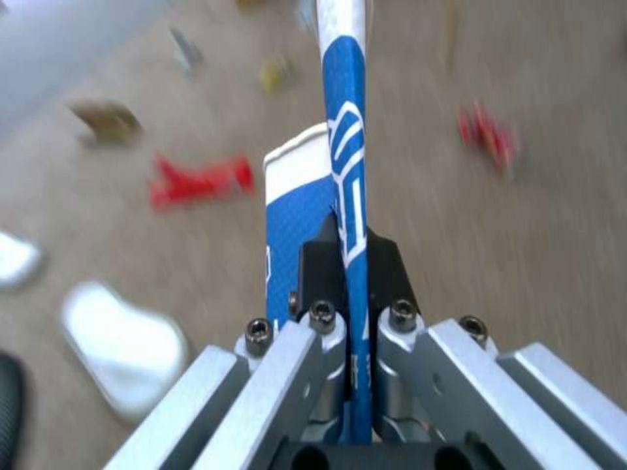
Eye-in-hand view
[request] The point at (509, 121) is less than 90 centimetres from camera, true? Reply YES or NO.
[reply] YES.
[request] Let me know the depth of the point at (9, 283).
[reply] Estimated at 71.7 centimetres.
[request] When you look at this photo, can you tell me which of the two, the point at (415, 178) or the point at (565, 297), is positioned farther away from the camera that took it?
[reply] The point at (415, 178) lies farther out.
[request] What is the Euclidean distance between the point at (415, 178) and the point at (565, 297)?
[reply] Straight line: 28.3 centimetres.
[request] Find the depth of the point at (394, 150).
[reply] It's 68.2 centimetres away.
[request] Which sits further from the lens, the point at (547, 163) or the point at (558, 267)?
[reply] The point at (547, 163) is more distant.
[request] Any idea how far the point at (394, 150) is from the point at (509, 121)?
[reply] Roughly 23.6 centimetres.
